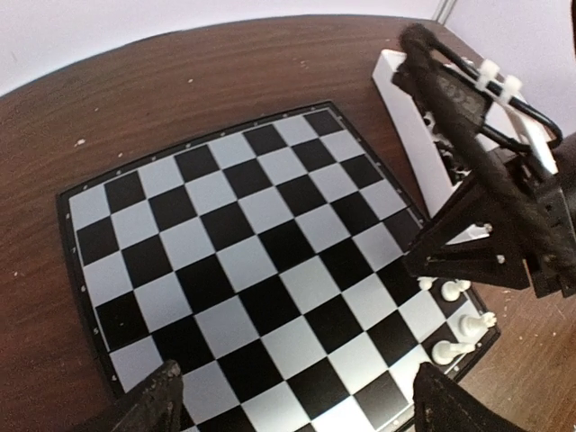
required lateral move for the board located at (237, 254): Left.
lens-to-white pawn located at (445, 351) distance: 0.186 metres.
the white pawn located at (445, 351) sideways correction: Right 0.105 metres.
